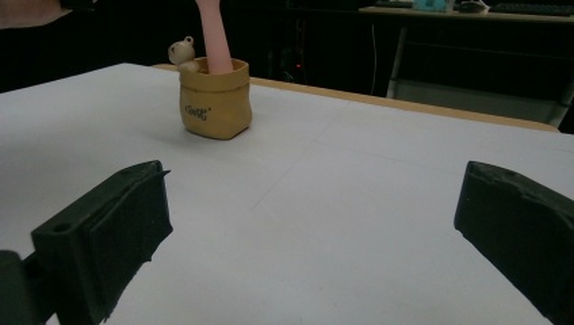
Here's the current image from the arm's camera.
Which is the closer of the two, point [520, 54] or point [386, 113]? point [386, 113]
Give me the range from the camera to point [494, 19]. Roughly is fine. about 904 mm
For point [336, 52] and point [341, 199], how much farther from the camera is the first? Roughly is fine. about 1537 mm
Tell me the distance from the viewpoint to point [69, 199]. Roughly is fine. about 245 mm
